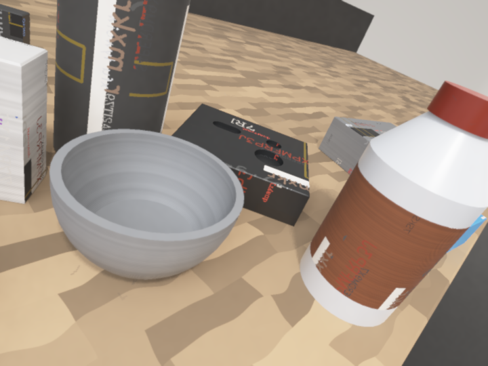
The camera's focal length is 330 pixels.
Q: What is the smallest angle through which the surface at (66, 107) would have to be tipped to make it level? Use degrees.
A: about 90°
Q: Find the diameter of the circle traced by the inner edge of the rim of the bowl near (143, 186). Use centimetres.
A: about 7.7 centimeters
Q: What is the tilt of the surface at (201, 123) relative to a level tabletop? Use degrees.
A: about 0°
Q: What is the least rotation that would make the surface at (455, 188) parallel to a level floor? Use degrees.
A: about 56°
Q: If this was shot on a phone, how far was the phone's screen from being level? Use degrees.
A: about 60°
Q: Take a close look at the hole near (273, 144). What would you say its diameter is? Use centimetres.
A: about 1.3 centimeters
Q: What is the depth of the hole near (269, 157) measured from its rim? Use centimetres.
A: about 0.5 centimeters
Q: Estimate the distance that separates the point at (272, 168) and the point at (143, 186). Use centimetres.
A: about 9.1 centimeters
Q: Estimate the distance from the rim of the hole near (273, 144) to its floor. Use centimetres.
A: about 0.3 centimeters
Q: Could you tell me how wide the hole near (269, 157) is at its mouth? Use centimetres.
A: about 2.3 centimeters
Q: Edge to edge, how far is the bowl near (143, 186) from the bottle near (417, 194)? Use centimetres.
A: about 5.0 centimeters
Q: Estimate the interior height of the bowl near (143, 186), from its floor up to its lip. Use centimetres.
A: about 3.6 centimeters
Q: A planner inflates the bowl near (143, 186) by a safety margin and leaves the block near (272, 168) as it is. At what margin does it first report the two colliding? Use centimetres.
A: about 2.2 centimeters
